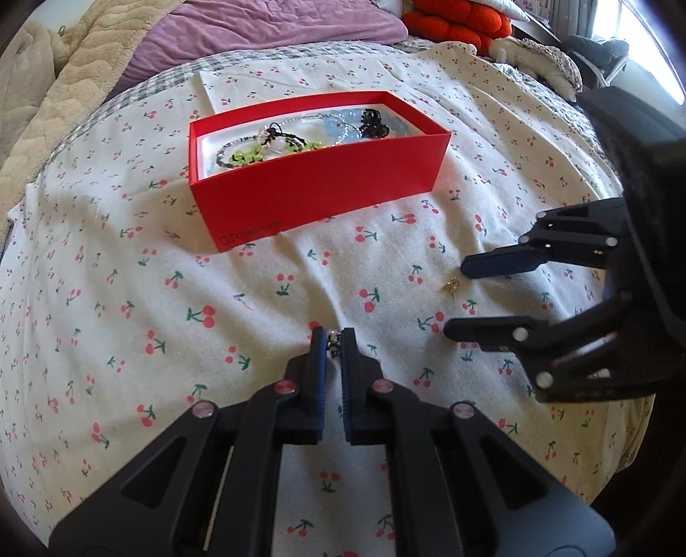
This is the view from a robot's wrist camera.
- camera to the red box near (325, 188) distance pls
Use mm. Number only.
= 158
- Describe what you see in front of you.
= Two black grippers are over a bed covered with a cherry-print cloth, with an open red box of jewelry behind them and bedding in the background.
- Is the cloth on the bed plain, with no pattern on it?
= No, it has a pattern.
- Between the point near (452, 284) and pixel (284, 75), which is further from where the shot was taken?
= pixel (284, 75)
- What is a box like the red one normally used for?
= Storing or holding small items.
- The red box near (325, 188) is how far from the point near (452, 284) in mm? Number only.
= 100
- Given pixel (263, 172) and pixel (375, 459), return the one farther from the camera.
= pixel (263, 172)
